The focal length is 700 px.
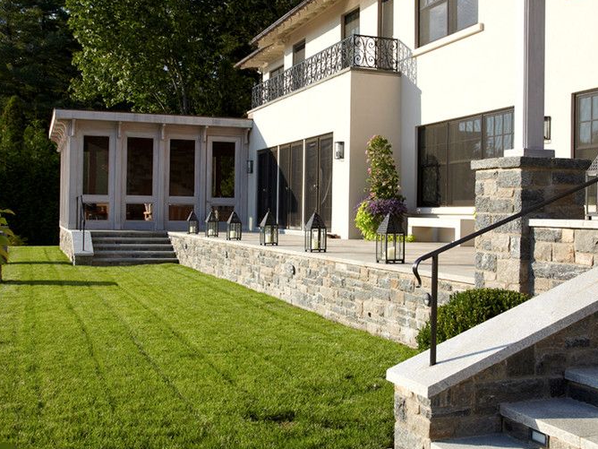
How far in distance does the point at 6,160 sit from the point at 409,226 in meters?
17.9

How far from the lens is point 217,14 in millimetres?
28676

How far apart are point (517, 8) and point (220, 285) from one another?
24.9ft

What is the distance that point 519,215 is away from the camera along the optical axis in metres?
4.93

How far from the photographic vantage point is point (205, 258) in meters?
14.7

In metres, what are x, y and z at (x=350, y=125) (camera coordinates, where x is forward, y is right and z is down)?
(13.79, 1.02, -1.94)

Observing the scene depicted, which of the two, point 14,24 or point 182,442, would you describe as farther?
point 14,24

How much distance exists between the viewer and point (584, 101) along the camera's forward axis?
956 centimetres

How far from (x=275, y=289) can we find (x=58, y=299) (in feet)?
10.4

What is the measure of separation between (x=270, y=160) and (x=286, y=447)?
1507 centimetres

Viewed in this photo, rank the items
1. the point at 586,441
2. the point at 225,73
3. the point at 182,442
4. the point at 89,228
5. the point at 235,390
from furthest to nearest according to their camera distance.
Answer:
the point at 225,73, the point at 89,228, the point at 235,390, the point at 182,442, the point at 586,441

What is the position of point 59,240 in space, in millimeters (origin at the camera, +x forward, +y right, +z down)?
(24368, -8271, 551)

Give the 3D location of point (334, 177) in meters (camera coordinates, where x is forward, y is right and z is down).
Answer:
(14.65, 0.74, -0.98)

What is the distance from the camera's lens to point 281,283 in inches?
417

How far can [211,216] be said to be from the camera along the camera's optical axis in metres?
15.8

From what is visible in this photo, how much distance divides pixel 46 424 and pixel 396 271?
395 cm

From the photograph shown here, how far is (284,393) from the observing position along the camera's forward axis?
5347 mm

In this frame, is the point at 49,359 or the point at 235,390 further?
the point at 49,359

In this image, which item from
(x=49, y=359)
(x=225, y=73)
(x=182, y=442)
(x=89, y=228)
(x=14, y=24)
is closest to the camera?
(x=182, y=442)

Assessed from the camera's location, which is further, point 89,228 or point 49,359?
point 89,228

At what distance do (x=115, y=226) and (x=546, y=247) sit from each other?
15.2 m

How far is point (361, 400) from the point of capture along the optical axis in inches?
205

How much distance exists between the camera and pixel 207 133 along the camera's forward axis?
65.8 ft
